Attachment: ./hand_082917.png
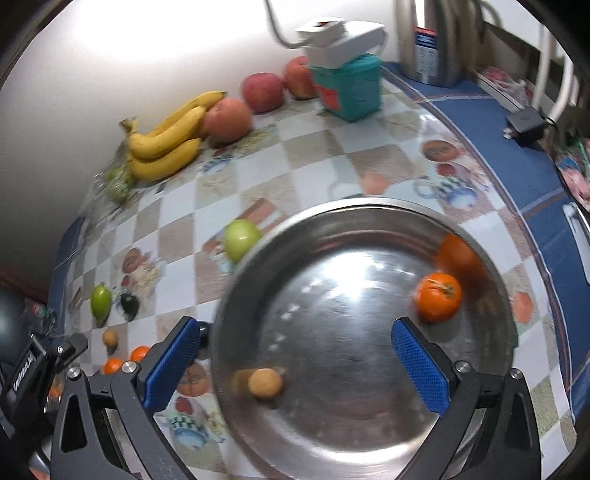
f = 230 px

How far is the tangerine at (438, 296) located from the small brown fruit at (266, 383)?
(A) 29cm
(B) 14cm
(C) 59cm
(B)
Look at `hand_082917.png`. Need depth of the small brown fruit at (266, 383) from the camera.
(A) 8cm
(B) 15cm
(B)
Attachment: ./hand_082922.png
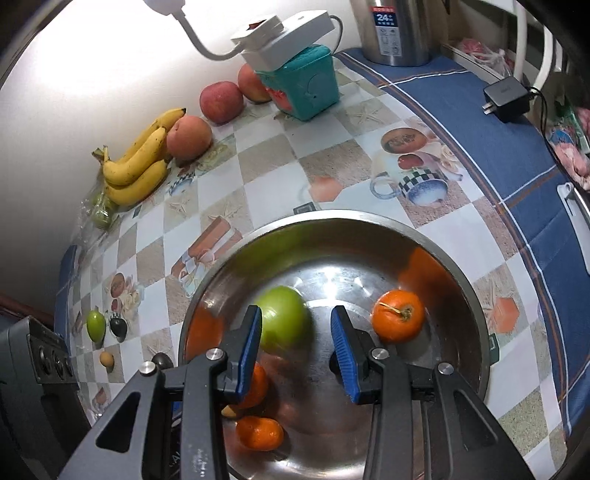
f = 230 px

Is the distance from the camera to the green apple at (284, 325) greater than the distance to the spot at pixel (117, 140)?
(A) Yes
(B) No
(B)
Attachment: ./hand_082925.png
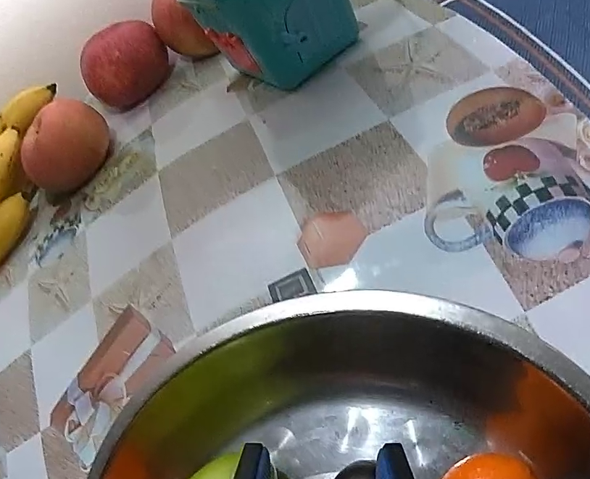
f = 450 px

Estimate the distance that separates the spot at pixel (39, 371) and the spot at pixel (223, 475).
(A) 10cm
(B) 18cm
(B)
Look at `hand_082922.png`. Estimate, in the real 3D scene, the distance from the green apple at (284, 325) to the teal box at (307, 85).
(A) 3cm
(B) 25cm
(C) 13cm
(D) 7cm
(B)
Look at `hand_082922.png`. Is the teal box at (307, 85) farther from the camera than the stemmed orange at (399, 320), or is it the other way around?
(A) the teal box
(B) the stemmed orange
(A)
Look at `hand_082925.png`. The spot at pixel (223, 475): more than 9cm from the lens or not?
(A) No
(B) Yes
(B)
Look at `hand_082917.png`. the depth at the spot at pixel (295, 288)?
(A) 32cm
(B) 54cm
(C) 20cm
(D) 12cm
(C)
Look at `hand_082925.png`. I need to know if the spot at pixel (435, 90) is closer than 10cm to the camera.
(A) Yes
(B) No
(B)
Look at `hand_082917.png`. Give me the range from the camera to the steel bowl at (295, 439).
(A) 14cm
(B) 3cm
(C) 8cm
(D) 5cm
(A)
